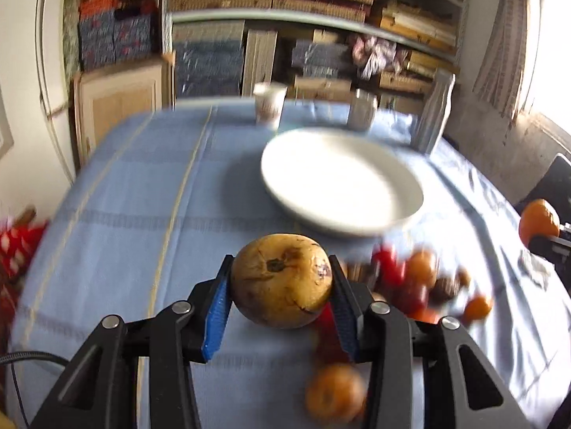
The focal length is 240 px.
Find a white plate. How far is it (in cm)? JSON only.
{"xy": [341, 187], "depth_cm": 36.3}
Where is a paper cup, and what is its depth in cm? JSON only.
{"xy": [270, 105], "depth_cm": 49.2}
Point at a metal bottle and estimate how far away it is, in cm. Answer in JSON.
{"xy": [435, 118], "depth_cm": 45.8}
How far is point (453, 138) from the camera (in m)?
1.436
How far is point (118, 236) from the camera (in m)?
0.256
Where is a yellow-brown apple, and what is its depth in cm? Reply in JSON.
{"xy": [281, 285], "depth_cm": 9.0}
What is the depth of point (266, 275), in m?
0.093
